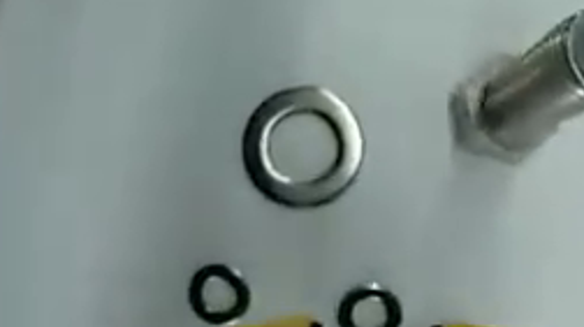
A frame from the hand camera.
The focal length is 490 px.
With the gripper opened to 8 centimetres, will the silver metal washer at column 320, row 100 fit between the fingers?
yes
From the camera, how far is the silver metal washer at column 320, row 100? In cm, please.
14.7 centimetres
